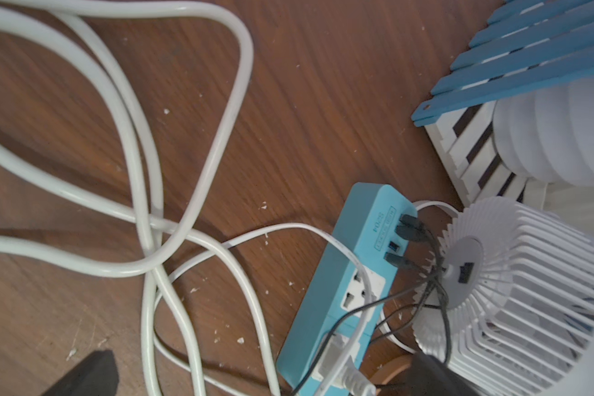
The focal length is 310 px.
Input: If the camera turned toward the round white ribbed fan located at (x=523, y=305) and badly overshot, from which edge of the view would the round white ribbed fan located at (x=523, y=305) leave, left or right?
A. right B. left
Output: B.
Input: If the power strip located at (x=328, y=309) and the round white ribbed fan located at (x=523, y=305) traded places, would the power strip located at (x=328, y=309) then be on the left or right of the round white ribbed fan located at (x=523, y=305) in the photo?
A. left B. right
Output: B.
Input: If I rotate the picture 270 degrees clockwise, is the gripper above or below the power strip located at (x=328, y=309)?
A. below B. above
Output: A.
